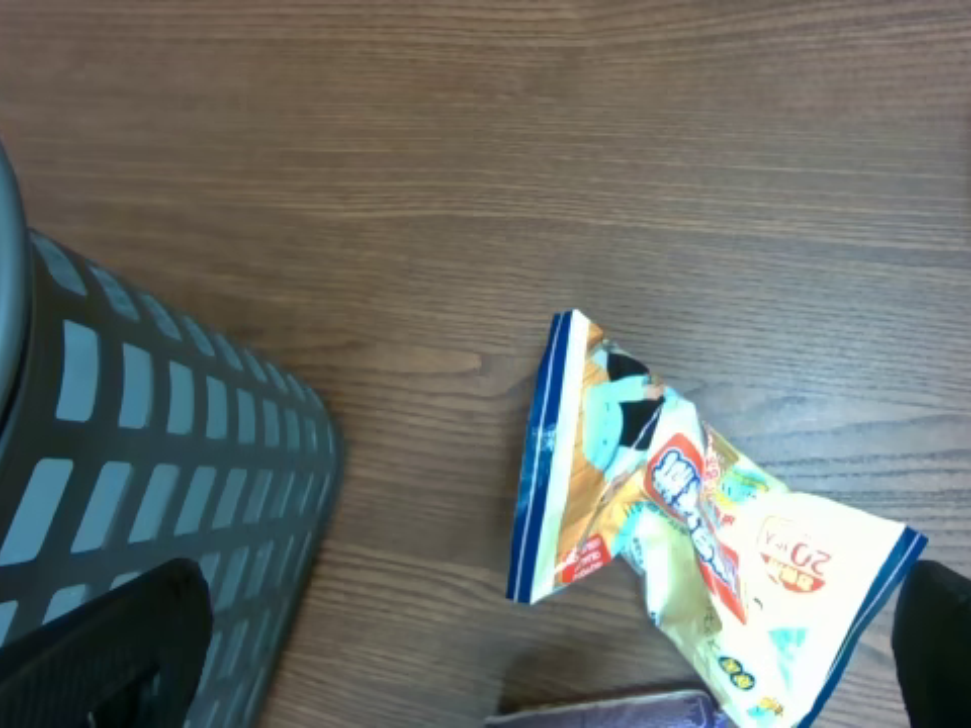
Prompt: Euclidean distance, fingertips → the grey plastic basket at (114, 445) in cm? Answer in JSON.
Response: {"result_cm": 15.0}

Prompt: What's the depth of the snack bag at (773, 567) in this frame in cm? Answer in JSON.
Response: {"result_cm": 31.5}

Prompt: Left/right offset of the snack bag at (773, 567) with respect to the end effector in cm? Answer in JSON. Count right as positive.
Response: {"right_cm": 11.2}

